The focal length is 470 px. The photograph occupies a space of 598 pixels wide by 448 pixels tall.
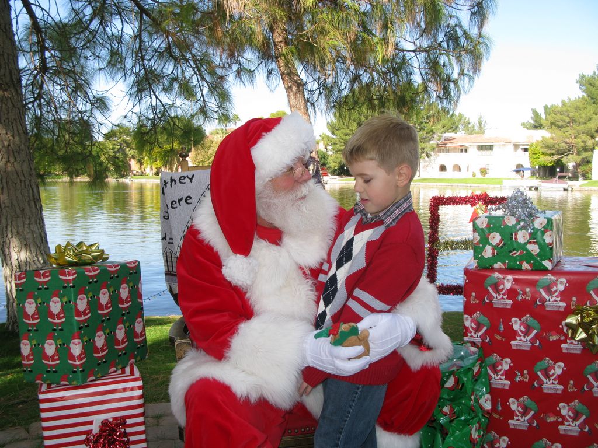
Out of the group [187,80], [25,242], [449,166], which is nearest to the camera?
[25,242]

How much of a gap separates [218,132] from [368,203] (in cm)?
390

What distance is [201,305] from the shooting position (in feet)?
5.83

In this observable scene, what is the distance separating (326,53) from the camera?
417 cm

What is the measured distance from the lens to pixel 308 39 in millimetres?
4297

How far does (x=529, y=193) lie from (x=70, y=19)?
1012 inches

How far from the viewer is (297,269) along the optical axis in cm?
193

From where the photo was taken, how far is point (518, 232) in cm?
213

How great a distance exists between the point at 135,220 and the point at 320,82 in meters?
9.33

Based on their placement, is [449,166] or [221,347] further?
[449,166]

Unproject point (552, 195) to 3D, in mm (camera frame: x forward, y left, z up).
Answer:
(24516, -13136, 1500)

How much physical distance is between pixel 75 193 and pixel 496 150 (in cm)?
3907

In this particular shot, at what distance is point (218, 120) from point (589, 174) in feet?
118

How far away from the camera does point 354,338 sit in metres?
1.56

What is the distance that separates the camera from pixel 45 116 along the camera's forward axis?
14.5 ft

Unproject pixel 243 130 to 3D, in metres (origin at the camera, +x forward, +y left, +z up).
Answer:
(1.91, 0.23, 0.38)

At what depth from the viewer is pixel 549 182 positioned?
98.4 feet

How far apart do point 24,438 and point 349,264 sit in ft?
6.57

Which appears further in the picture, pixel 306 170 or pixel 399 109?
pixel 399 109

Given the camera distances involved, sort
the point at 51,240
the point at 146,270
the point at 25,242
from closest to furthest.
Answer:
the point at 25,242
the point at 146,270
the point at 51,240

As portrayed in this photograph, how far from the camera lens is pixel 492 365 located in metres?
2.22

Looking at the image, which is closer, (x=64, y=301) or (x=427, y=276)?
(x=64, y=301)

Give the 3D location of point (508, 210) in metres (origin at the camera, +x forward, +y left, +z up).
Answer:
(2.20, -0.98, 0.06)
